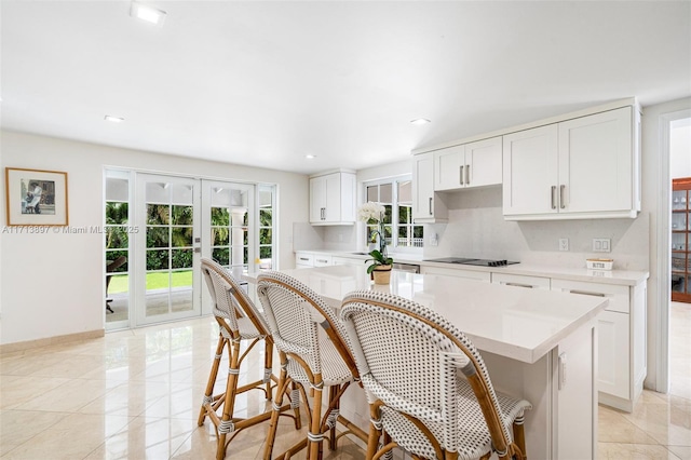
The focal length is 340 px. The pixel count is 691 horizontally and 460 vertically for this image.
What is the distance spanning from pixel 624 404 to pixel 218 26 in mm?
3403

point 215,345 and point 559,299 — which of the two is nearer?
point 559,299

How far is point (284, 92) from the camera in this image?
2379 millimetres

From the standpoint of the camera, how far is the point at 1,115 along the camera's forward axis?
9.37 feet

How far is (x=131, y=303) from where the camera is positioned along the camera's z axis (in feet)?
13.7

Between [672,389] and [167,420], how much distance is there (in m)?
3.69

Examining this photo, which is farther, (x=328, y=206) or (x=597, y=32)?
(x=328, y=206)

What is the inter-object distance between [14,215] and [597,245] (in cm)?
543

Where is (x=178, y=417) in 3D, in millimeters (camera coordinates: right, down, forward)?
(-1079, 1211, 2209)

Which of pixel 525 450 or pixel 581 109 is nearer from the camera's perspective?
pixel 525 450

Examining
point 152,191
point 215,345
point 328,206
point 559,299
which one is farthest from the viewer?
point 328,206

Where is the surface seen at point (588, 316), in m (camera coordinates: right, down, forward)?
(0.88, 0.32, 1.24)

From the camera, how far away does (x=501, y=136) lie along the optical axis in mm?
3207

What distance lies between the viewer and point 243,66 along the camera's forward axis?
6.59 feet

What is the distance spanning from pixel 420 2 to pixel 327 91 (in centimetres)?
100

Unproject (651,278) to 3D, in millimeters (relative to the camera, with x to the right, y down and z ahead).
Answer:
(2357, 370, 2631)

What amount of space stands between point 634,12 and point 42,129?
4489 millimetres

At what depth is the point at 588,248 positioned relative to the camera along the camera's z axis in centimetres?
296

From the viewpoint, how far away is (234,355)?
1812 millimetres

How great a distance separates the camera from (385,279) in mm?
1988

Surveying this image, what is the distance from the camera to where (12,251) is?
3.37 metres

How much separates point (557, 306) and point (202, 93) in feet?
8.09

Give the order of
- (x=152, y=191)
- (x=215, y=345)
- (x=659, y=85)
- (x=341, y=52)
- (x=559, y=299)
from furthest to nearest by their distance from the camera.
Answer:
1. (x=152, y=191)
2. (x=215, y=345)
3. (x=659, y=85)
4. (x=341, y=52)
5. (x=559, y=299)
